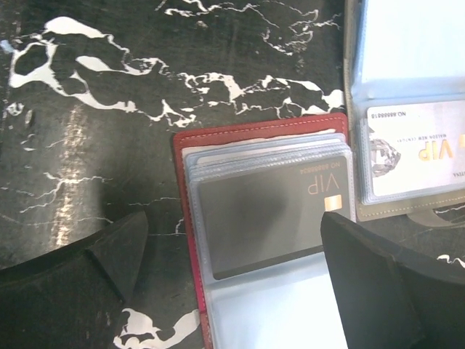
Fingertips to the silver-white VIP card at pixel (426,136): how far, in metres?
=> 0.143 m
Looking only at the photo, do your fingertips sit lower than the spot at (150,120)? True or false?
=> true
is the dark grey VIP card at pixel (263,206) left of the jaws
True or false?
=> false
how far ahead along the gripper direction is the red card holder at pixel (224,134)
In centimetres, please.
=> 4.6 cm
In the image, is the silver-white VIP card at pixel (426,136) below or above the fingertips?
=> above
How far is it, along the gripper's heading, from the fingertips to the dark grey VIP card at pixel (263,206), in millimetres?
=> 15 mm
